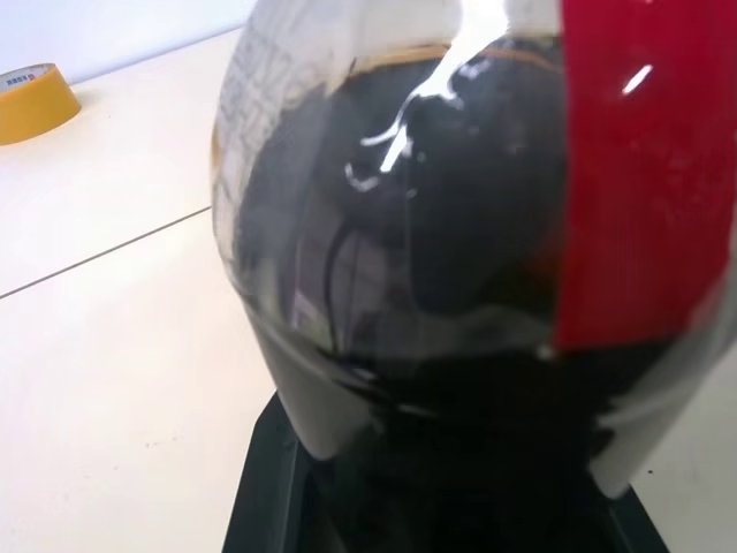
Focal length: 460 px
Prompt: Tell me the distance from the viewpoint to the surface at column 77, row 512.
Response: 0.131 meters

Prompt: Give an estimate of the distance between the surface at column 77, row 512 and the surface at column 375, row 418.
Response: 0.106 meters

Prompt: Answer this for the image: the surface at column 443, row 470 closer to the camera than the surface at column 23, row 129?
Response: yes

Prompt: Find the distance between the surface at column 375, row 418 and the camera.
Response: 0.084 meters

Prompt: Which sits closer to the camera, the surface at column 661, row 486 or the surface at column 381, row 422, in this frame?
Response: the surface at column 381, row 422

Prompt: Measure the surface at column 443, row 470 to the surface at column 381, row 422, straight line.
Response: 0.014 meters

